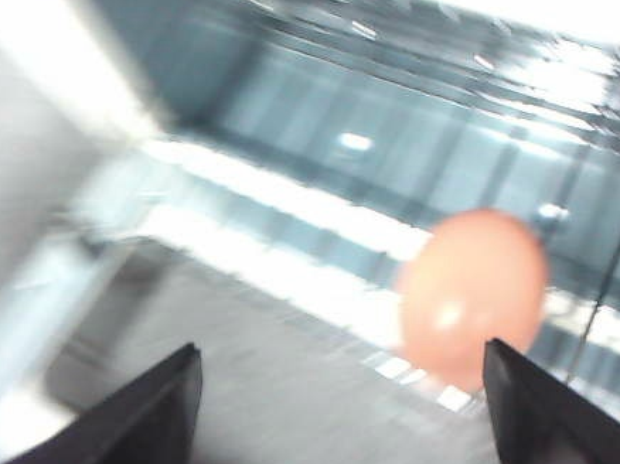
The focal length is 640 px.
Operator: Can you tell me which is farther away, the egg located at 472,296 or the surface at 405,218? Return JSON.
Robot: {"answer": "surface at 405,218"}
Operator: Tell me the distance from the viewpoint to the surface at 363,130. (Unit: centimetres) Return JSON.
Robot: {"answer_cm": 31.8}
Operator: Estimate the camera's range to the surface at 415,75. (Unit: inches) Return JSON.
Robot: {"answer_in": 12.6}
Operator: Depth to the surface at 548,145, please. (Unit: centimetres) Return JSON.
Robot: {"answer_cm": 29.2}
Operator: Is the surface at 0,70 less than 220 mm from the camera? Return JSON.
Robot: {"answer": false}
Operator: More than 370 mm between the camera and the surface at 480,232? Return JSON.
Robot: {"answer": false}
